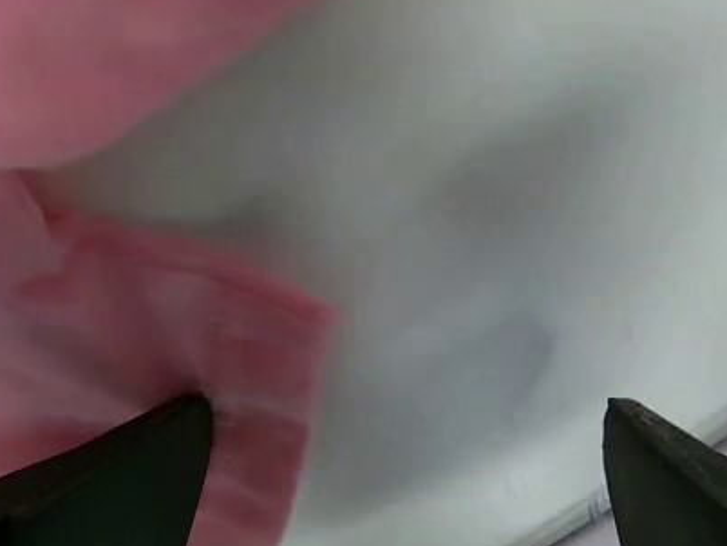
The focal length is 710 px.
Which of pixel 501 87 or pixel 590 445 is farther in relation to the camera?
pixel 590 445

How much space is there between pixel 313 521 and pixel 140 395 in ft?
0.221

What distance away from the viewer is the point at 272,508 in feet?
0.569

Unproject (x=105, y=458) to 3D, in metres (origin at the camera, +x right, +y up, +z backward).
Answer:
(-0.038, -0.028, -0.108)

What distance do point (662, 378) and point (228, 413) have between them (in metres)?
0.121

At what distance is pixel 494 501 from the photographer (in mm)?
206

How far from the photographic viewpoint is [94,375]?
136 millimetres

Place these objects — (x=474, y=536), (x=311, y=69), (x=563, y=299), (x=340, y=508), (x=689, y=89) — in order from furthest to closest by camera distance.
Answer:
1. (x=474, y=536)
2. (x=340, y=508)
3. (x=563, y=299)
4. (x=689, y=89)
5. (x=311, y=69)

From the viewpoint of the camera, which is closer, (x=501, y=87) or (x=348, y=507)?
(x=501, y=87)

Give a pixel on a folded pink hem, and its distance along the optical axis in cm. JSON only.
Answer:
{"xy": [134, 360], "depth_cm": 13.7}

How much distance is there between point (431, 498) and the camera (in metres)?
0.195

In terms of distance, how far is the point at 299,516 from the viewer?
182 millimetres

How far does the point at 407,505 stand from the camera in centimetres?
19.3

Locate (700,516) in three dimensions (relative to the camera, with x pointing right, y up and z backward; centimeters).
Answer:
(4.5, -3.2, -8.9)

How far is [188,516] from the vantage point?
0.139 m

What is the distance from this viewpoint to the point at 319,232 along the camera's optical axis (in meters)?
0.134

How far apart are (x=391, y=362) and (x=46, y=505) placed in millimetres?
83

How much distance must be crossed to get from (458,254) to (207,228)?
51 millimetres
